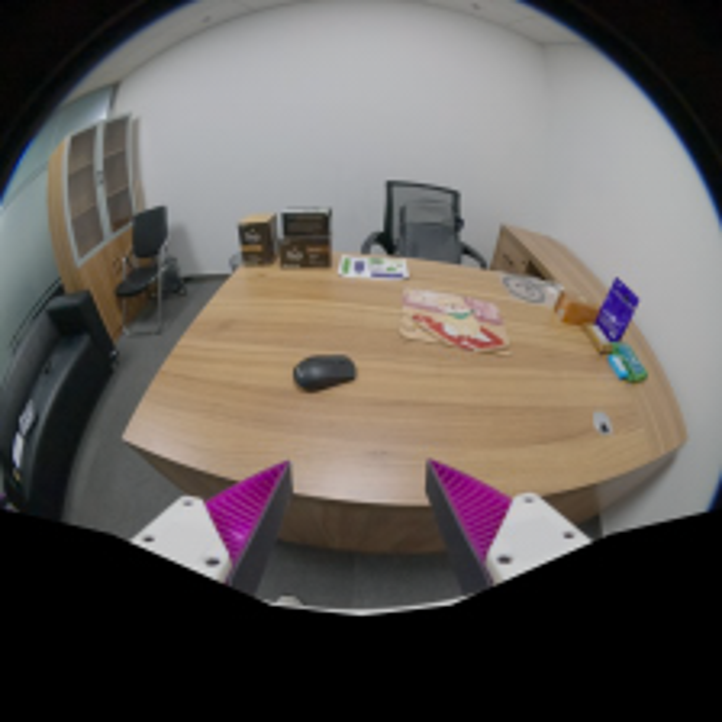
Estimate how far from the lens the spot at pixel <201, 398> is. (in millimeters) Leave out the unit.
435
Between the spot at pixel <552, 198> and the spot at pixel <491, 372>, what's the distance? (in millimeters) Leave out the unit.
1798
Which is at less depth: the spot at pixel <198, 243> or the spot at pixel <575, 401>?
spot at pixel <575, 401>
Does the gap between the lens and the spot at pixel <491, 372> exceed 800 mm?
No
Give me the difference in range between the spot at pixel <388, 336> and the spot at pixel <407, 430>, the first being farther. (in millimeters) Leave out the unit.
153
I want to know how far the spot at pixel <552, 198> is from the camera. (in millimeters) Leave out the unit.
1366
